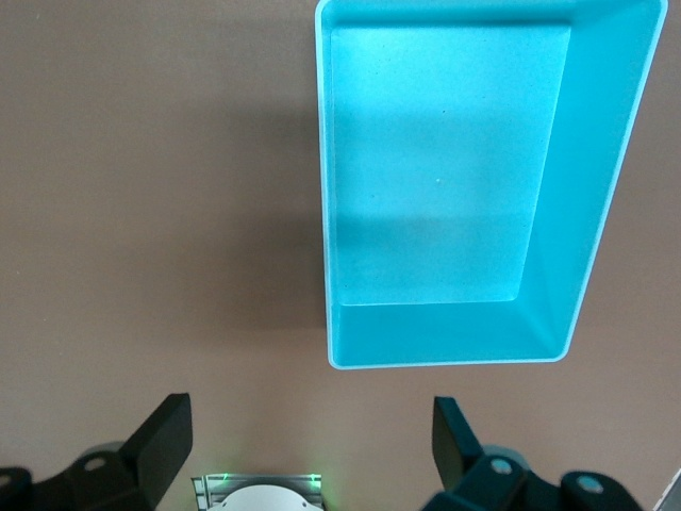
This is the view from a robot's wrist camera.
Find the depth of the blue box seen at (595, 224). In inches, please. 13.9
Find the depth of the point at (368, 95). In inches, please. 15.4
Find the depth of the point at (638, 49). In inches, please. 11.9
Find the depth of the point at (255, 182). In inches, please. 16.7
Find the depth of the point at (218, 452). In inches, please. 23.7
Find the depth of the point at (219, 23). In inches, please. 14.2
